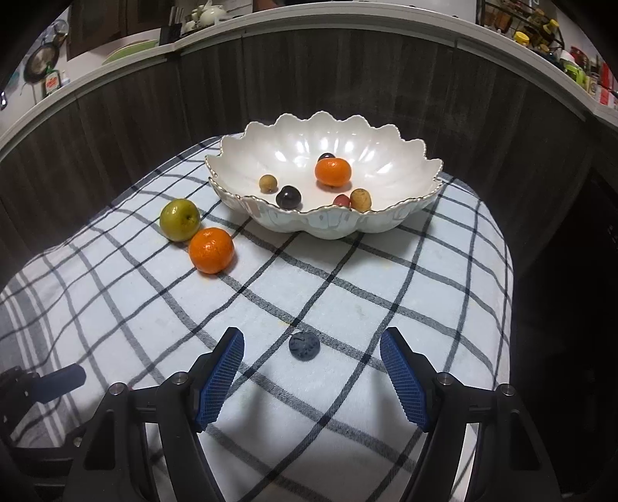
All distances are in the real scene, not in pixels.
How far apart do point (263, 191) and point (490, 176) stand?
537 millimetres

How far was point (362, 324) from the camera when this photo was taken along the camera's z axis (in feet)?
0.598

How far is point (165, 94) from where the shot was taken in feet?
2.069

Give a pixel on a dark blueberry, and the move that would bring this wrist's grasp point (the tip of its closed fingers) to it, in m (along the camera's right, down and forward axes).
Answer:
[304, 346], offset (-0.006, 0.019, 0.030)

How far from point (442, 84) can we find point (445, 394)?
1.916 ft

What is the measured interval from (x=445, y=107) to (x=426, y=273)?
1.475 feet

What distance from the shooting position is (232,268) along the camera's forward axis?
0.726ft

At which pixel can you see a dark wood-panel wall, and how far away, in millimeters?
[482, 96], 316 millimeters

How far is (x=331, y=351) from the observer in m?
0.168

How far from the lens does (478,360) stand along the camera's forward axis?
149mm

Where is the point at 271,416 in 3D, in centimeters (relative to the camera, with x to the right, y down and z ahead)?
(-2.7, 10.1, 13.6)

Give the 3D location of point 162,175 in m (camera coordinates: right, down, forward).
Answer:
(-0.269, -0.162, 0.345)

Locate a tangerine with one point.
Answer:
(333, 172)

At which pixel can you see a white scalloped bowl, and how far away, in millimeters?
(390, 224), 203 millimeters

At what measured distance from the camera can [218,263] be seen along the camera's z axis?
8.00 inches

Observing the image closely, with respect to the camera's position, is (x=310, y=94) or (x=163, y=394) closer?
(x=163, y=394)

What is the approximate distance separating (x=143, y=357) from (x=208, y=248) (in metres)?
0.115

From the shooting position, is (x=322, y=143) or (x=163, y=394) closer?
(x=163, y=394)

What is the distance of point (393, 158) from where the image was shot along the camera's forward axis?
311mm

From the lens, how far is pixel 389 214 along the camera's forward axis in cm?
18.5

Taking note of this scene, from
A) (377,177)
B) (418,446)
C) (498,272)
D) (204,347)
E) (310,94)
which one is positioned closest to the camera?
(418,446)
